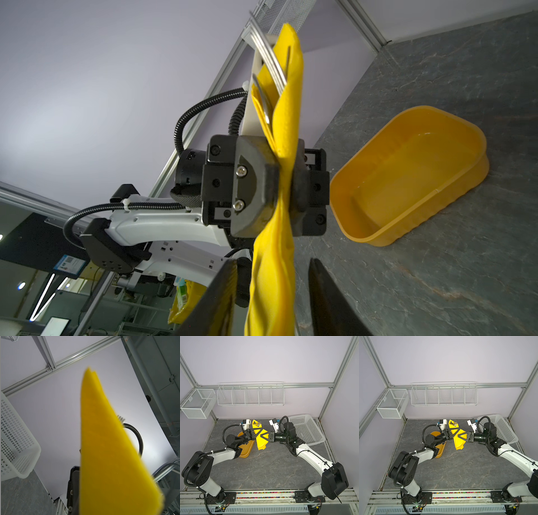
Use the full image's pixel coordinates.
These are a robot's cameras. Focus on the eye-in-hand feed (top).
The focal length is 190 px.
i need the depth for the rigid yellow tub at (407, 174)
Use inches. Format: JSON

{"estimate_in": 14.4}

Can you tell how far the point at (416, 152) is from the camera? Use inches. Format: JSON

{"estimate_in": 14.6}

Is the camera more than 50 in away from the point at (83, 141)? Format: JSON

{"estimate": false}

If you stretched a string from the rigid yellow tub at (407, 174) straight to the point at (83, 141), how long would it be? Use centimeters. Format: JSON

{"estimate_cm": 85.3}

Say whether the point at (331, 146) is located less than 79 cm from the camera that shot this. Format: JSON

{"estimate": true}

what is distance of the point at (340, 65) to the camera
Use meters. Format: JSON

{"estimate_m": 0.673}

